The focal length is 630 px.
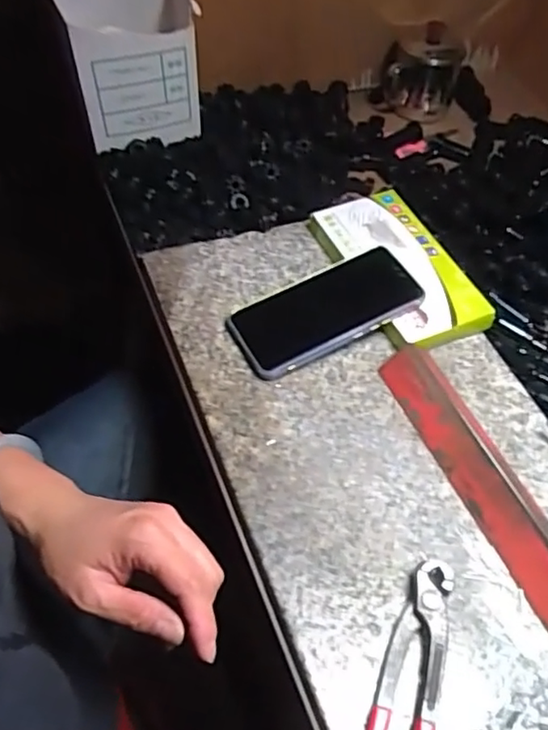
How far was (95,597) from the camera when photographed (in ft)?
1.145

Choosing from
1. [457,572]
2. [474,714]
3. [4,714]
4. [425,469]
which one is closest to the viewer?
[4,714]

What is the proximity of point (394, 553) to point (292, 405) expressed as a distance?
0.139m

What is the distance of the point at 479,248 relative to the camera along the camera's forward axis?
0.615 meters

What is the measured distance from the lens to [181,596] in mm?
344

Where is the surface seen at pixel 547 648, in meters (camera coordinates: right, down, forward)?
(0.176, 0.183, 0.393)

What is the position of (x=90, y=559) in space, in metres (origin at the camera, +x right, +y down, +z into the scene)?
(-0.101, 0.108, 0.353)

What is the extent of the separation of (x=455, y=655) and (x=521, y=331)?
1.009 ft

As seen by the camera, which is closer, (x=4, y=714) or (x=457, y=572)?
(x=4, y=714)

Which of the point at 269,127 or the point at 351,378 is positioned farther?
the point at 269,127

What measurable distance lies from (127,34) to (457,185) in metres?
0.357

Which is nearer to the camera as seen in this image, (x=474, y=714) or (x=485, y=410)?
(x=474, y=714)

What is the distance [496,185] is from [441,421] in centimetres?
32.1

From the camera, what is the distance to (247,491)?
1.485ft

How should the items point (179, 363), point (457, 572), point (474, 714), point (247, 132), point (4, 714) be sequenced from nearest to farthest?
point (4, 714) → point (474, 714) → point (457, 572) → point (179, 363) → point (247, 132)

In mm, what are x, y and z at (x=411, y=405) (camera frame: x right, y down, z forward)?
(110, 33, 498)

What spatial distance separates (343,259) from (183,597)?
335 millimetres

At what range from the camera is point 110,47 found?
1.908ft

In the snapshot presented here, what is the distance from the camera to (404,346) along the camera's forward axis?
0.519m

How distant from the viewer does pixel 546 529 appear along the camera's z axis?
0.437 meters

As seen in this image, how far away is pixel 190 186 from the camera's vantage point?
0.645 meters

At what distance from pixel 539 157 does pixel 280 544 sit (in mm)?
568

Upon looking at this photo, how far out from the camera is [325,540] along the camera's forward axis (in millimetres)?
431
